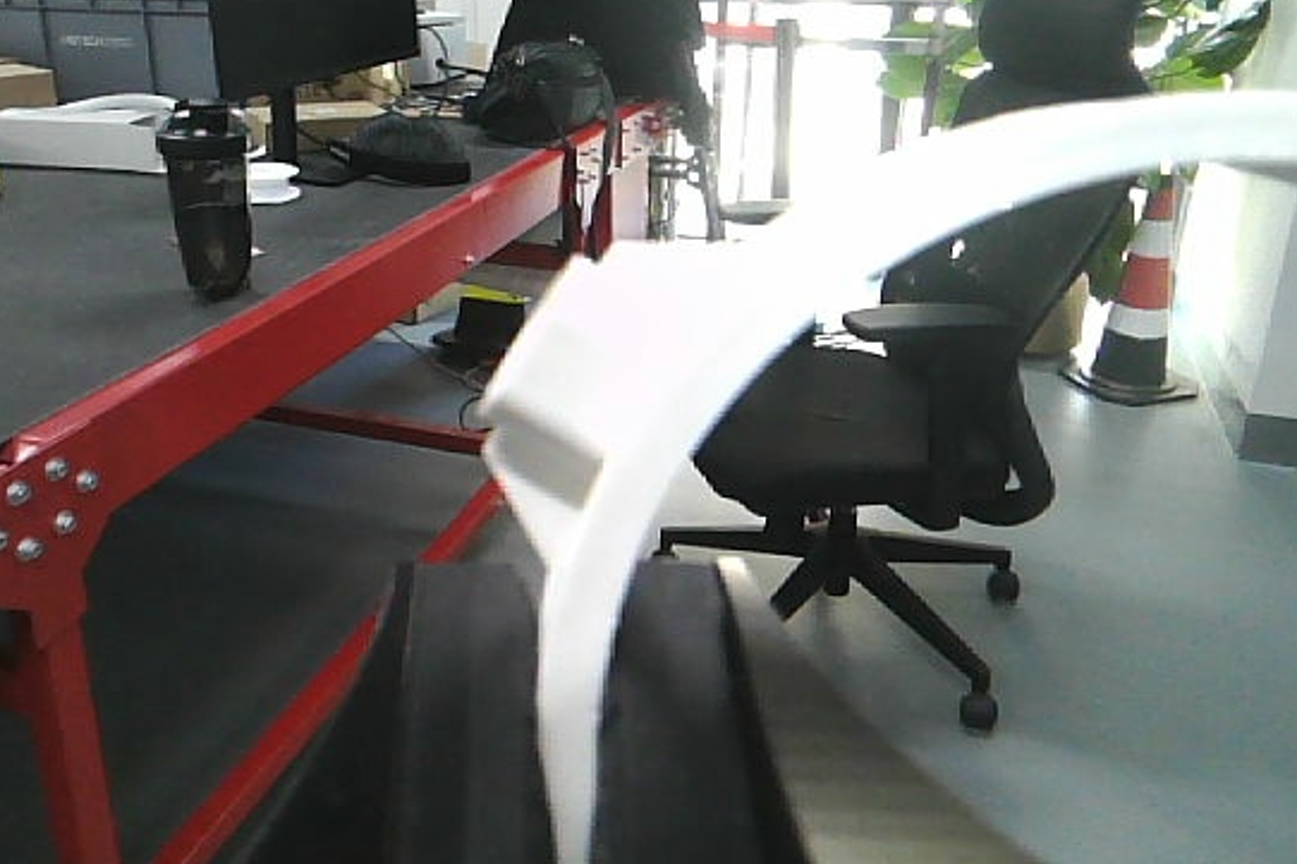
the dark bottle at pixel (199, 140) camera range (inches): 46.1
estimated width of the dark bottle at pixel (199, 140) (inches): 2.9
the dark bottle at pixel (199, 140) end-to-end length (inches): 8.0
